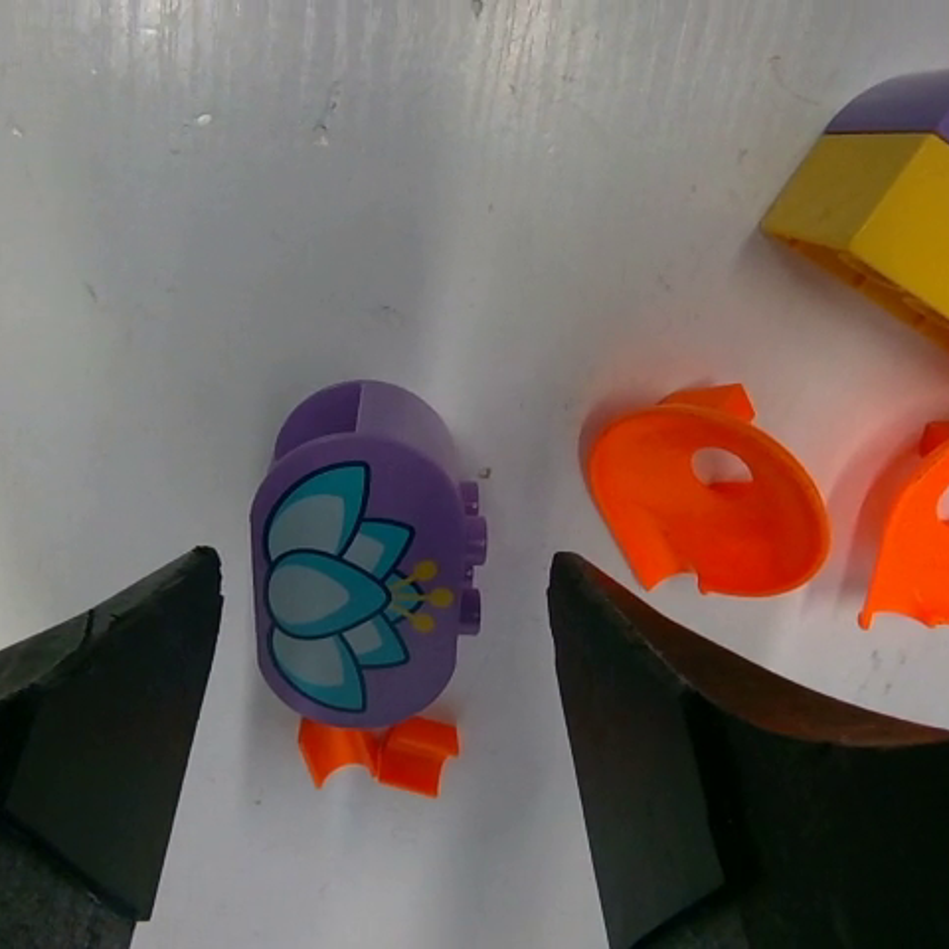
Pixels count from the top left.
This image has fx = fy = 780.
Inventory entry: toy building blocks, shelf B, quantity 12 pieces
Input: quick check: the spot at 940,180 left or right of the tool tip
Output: right
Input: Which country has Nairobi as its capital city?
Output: Kenya
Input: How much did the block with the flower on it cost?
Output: Can't tell from the photo
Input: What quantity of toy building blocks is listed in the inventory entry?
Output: 12 pieces
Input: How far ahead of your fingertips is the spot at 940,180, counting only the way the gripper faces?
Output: about 1.0 inches
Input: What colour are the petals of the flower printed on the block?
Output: The petals are teal and pale blue-grey.
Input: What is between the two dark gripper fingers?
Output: A purple block with a flower picture
